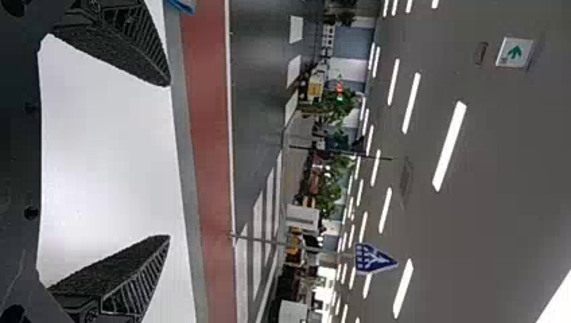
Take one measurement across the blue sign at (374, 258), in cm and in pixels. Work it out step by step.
Actual size: about 43.1 cm
Opposite edges: (356, 258), (393, 258)
Apparent size = 393 - 356 = 37 px
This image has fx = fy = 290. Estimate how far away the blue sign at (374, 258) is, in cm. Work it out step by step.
Distance = focal length * actual size / apparent size = 290 * 43.1 / 37 = 337.8 cm
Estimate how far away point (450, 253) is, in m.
3.63
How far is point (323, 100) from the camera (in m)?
9.33
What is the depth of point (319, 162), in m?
13.79
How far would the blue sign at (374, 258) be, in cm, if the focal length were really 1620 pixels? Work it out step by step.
Distance = focal length * actual size / apparent size = 1620 * 43.1 / 37 = 1887.1 cm
